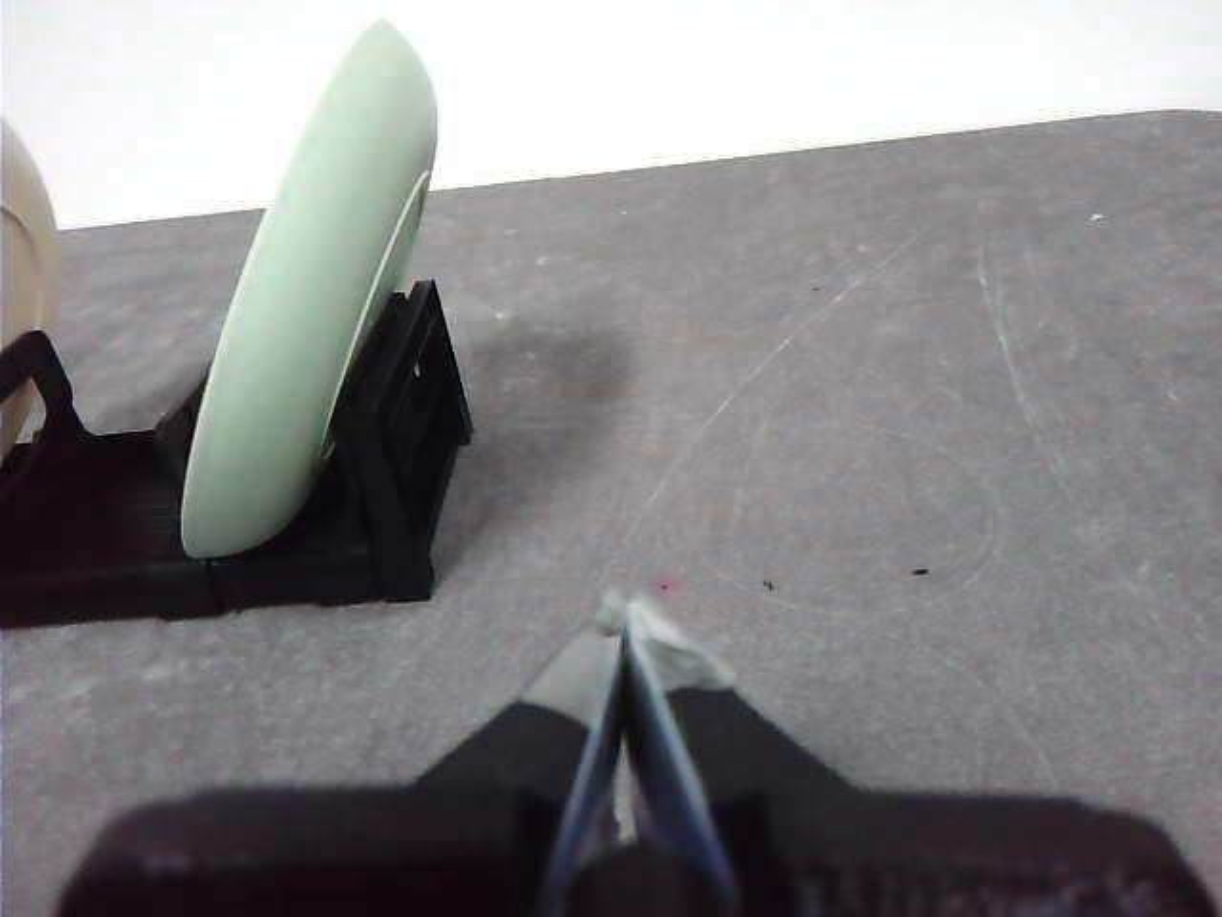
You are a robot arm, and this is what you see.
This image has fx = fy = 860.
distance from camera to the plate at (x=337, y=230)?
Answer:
approx. 0.234 m
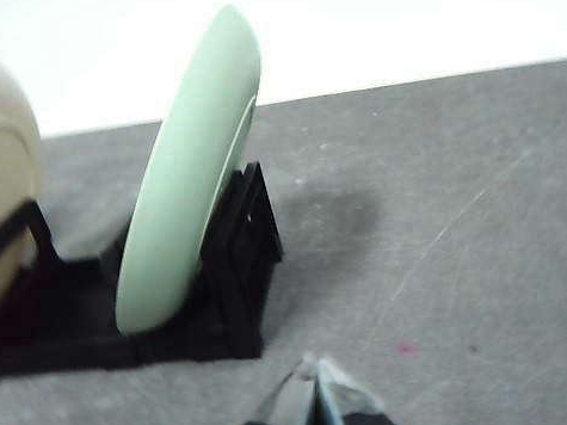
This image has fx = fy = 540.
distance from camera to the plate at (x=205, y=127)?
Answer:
approx. 0.245 m
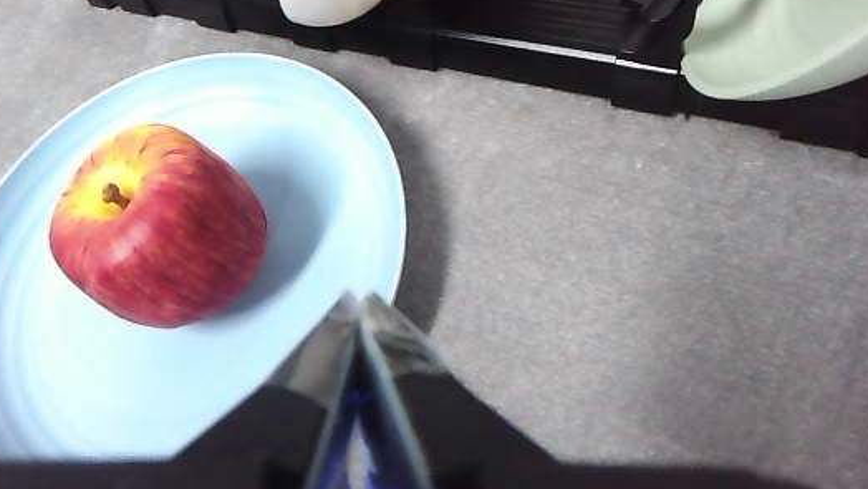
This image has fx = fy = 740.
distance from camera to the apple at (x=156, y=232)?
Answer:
approx. 0.248 m
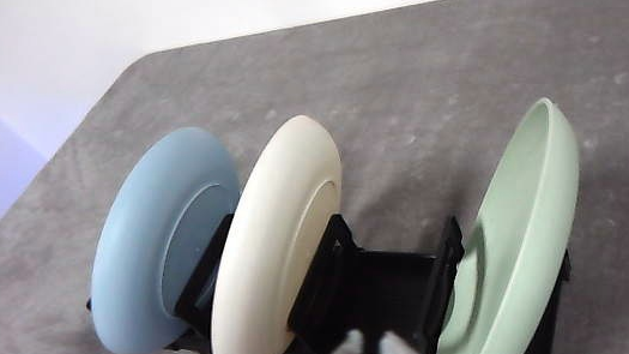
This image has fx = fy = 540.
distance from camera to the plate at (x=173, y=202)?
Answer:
approx. 0.406 m
